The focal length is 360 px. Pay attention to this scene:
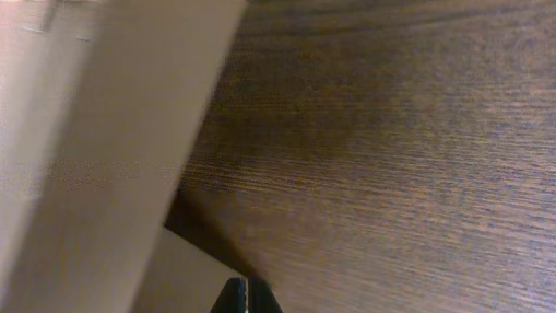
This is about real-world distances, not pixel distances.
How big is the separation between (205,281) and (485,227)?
5.20 inches

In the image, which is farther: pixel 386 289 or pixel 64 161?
pixel 386 289

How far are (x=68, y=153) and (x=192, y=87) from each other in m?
0.035

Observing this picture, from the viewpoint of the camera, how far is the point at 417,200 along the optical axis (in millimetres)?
130

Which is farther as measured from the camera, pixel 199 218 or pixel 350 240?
pixel 199 218

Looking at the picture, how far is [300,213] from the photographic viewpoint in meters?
0.159

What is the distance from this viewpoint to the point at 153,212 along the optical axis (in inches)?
3.75

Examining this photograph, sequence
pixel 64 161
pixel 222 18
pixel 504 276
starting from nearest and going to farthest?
pixel 64 161
pixel 222 18
pixel 504 276

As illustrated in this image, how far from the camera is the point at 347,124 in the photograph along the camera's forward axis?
0.140 meters

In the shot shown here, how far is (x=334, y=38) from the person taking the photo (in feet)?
0.453

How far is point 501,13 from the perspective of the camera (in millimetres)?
109

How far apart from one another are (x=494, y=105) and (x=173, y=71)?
0.095 m

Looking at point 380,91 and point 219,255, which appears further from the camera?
point 219,255

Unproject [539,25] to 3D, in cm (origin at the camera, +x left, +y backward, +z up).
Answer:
(-7.2, -10.5, 3.6)

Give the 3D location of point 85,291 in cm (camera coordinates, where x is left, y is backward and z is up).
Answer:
(4.8, -8.4, -3.4)

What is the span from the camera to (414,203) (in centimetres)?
13.1

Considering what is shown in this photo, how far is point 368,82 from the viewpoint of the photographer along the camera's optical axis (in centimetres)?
13.3

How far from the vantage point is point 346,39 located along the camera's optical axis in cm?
13.5

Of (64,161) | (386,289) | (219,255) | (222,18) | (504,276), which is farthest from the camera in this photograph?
(219,255)

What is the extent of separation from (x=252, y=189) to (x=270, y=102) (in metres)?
0.043

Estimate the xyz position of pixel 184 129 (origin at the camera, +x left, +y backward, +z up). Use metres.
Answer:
(0.026, -0.096, 0.007)

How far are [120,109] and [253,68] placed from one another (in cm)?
9.0

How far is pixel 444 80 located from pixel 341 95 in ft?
0.117
